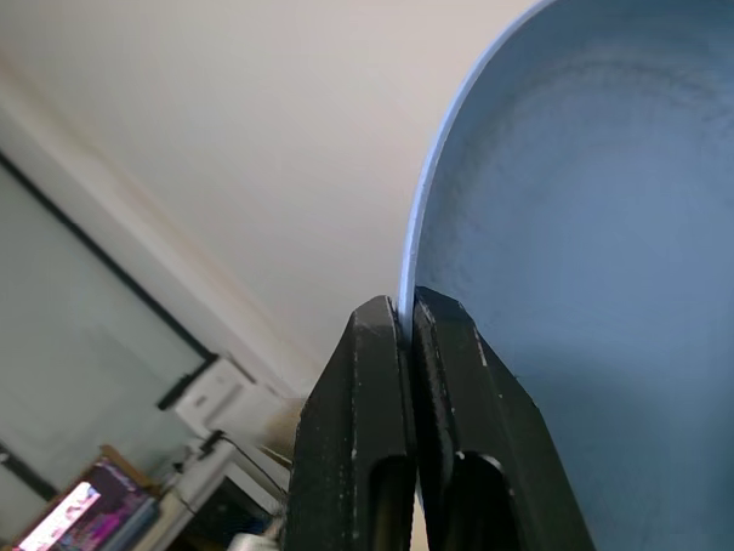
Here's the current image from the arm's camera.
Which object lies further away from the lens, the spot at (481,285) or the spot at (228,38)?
the spot at (228,38)
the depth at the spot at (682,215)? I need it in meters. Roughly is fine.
0.15 m
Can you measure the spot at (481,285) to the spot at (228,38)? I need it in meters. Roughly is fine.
0.85 m
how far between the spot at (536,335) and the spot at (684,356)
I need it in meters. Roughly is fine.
0.05 m
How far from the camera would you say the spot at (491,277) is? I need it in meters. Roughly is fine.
0.12 m
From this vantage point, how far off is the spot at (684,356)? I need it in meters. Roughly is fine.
0.14 m
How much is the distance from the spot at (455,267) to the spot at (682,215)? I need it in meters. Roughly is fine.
0.08 m
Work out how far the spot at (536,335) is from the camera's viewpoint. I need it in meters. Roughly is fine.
0.13 m
